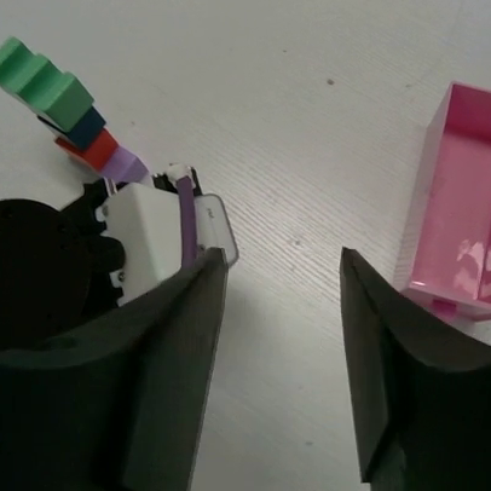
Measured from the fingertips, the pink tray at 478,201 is 0.309 m away.
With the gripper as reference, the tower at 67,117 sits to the left.
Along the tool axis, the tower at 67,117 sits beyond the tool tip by 0.161 m.
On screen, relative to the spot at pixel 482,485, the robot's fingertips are higher.
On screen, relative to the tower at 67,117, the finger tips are lower.
